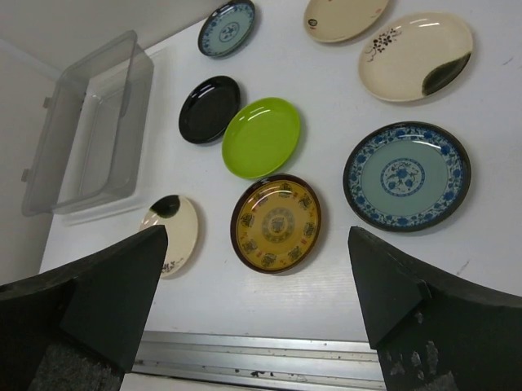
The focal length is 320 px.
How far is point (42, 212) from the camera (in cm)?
68.5
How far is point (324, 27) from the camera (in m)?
0.565
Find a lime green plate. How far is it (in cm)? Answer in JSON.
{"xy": [262, 134], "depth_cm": 55.5}
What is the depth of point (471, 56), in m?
0.413
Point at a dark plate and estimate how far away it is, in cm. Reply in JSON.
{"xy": [210, 106], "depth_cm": 63.9}
